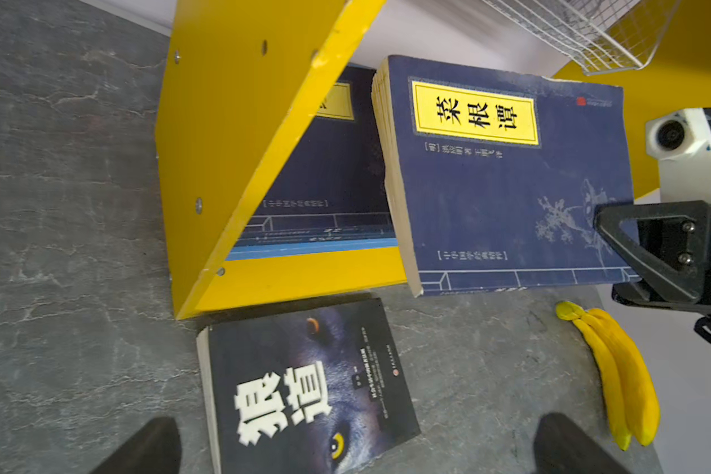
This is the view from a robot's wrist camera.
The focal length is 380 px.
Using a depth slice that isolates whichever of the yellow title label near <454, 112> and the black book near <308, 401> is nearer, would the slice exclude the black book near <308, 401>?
yes
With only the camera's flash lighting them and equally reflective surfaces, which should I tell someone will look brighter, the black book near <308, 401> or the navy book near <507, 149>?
the navy book
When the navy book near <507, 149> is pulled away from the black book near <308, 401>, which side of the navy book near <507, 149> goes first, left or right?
right
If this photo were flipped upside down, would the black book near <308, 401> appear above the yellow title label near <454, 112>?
yes
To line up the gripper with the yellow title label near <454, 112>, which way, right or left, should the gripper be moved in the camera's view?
right
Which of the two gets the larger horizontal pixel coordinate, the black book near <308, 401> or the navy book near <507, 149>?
the navy book
